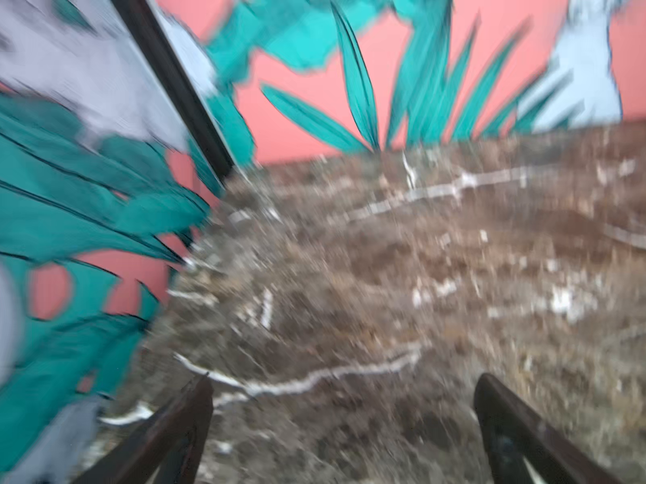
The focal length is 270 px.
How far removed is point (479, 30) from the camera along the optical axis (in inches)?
12.38

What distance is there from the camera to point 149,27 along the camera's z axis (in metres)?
0.358

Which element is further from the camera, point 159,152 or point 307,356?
point 159,152

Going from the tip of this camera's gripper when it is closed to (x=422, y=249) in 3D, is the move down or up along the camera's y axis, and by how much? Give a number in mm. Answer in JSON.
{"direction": "up", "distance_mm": 41}

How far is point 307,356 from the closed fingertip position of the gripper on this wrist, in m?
0.159

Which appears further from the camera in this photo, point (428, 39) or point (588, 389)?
point (428, 39)

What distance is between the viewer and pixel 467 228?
0.947 ft

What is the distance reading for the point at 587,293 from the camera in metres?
0.217

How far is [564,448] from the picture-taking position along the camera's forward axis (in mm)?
59

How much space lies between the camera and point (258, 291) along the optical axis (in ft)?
1.001

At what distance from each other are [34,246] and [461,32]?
49.5 cm

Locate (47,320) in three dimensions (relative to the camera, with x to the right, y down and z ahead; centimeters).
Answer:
(-24.6, 6.5, 26.2)

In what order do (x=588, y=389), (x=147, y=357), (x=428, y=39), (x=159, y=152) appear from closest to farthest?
(x=588, y=389) → (x=147, y=357) → (x=428, y=39) → (x=159, y=152)

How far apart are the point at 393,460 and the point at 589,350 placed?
0.538ft

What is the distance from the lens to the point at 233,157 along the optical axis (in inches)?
19.58

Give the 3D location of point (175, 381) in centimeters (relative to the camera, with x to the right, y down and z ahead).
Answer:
(-13.5, 11.9, 26.3)

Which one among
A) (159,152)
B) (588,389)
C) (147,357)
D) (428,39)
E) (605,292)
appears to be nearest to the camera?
(588,389)

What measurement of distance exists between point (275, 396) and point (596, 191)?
0.382 m

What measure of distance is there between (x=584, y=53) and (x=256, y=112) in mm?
450

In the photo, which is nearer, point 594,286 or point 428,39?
point 594,286

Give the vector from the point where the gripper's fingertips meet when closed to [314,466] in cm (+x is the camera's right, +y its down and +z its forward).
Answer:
(-1.1, 9.9, 10.1)

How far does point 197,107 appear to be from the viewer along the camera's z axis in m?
0.427

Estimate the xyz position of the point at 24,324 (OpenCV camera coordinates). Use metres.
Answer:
(-0.250, 0.064, 0.248)

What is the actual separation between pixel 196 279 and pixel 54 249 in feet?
0.409

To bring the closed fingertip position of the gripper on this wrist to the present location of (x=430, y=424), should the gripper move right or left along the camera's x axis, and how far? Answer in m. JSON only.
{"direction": "right", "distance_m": 0.072}

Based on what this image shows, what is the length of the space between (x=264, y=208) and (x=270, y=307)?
0.510 feet

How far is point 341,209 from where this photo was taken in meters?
0.356
